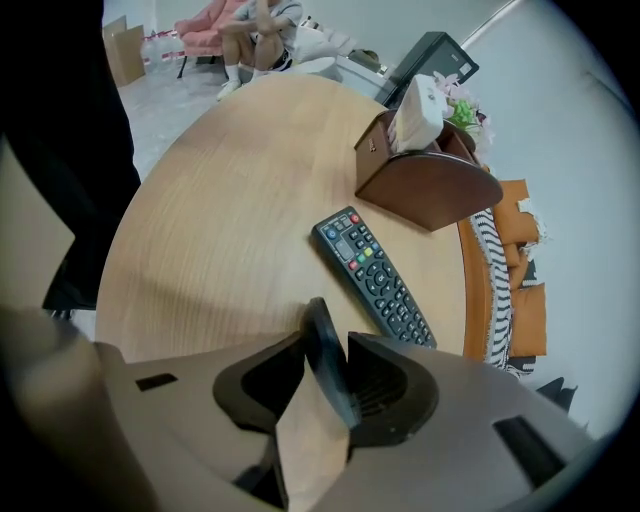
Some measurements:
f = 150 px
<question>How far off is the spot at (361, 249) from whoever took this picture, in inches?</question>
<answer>5.0in</answer>
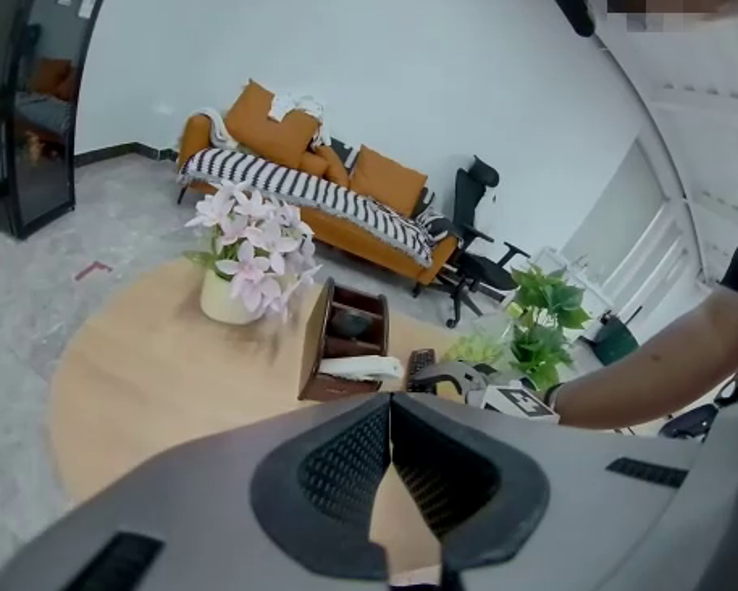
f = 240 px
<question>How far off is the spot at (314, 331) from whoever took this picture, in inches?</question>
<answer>14.2in</answer>
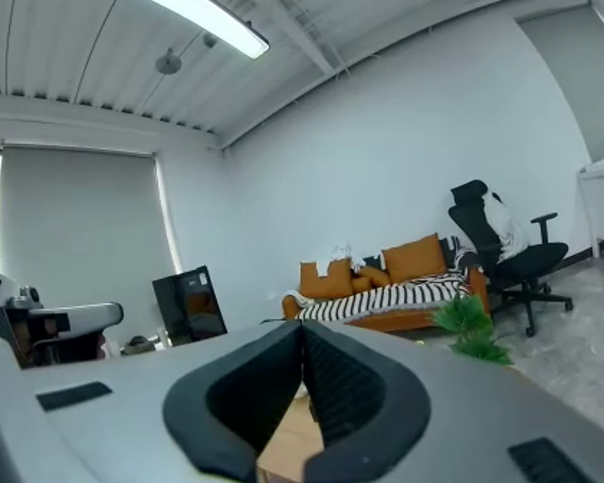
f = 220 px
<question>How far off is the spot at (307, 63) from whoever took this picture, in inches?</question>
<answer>76.4in</answer>
